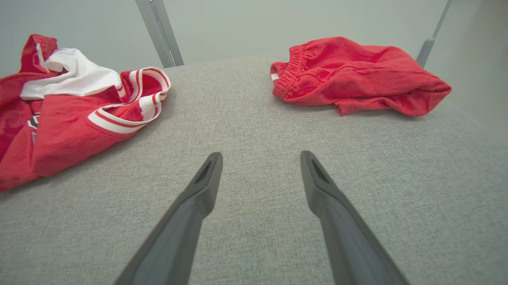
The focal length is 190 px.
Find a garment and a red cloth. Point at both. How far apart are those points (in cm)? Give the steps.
Garment: pixel (76, 107), depth ≈ 20.2 cm
Red cloth: pixel (346, 74), depth ≈ 21.6 cm
Offset in the image plane ≈ 29.7 cm
Depth offset = 21.6 − 20.2 = 1.4 cm
Straight-line distance = √(offset in the image plane² + depth offset²) = √(29.7² + 1.4²) = 29.7 cm
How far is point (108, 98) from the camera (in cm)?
23.7
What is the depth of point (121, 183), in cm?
19.0
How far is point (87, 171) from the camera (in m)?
0.202
